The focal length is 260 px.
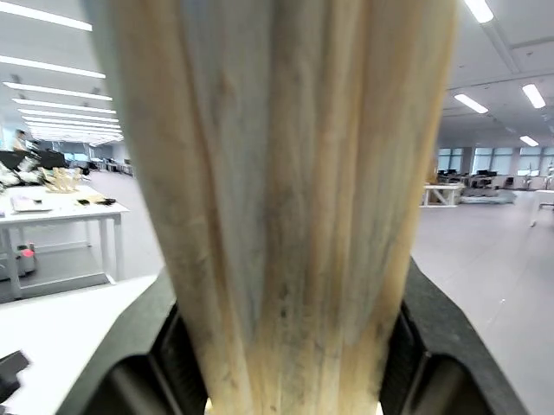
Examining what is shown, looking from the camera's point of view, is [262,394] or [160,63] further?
[262,394]

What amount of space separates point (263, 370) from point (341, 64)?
0.221ft

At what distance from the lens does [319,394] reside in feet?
0.220

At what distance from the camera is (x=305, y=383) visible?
6.6 cm

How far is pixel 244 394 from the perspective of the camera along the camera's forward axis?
0.068 metres

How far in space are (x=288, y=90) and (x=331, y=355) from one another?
58 millimetres

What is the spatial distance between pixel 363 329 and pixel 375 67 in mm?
52

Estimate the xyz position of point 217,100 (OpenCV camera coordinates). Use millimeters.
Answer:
(-11, -20, 44)

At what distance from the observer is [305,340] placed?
61 millimetres

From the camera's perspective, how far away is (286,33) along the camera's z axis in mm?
39

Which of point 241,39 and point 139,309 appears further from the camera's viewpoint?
point 139,309

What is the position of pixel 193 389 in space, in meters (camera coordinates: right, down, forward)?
(-0.023, 0.041, 0.064)

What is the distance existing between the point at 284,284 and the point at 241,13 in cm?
4.8

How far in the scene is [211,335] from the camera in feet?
0.202

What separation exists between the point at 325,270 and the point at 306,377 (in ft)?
0.099

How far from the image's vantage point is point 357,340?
6.1 cm

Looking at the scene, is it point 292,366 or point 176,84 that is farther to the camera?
point 292,366

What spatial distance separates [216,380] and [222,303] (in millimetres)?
24

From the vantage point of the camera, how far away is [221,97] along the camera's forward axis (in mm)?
43

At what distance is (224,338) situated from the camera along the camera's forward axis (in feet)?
0.203

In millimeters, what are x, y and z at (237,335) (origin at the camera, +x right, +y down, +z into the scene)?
(-11, 27, 61)
